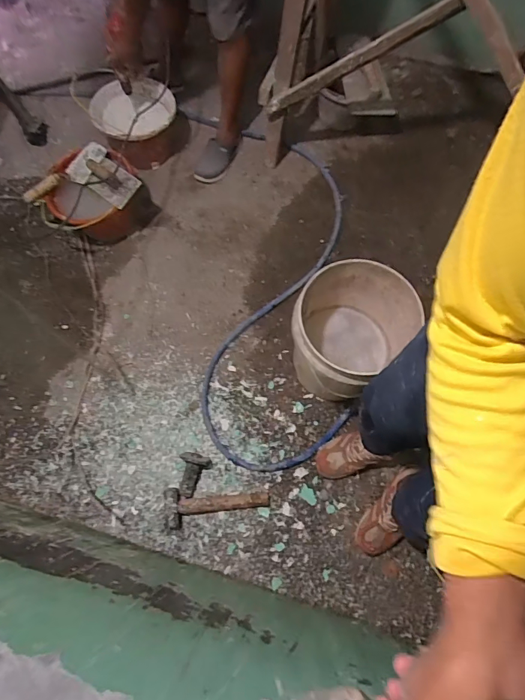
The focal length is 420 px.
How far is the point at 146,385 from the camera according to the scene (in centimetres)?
130.3

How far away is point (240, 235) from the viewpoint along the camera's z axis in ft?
4.905

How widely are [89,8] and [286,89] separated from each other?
1.100 m

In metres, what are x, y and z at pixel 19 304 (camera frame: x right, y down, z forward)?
(-0.788, -0.147, 1.365)

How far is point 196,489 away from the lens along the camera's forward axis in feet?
3.984

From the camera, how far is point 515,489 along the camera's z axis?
1.023ft

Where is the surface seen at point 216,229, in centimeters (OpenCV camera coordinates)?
(-16.1, -42.7, 148.7)

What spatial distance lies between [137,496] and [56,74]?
5.331 ft

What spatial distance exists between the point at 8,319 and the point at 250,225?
0.861 m

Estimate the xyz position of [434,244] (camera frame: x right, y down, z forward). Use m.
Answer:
(0.571, -0.350, 1.397)

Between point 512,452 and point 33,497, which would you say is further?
point 33,497

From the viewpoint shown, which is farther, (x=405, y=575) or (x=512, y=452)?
(x=405, y=575)

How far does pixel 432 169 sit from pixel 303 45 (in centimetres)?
67.8

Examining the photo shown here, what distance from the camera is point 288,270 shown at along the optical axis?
1.429 m

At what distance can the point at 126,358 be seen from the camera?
1.320 m

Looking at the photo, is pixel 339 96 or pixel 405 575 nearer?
pixel 405 575

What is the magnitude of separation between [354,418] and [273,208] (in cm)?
79.7

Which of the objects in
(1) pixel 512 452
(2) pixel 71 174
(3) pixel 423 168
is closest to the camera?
(1) pixel 512 452

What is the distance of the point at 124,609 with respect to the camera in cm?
70.0

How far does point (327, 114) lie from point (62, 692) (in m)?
1.660

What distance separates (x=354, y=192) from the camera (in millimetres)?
1516

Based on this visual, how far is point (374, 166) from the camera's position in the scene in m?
1.564

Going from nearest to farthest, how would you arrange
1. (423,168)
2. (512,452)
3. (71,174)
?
(512,452)
(71,174)
(423,168)
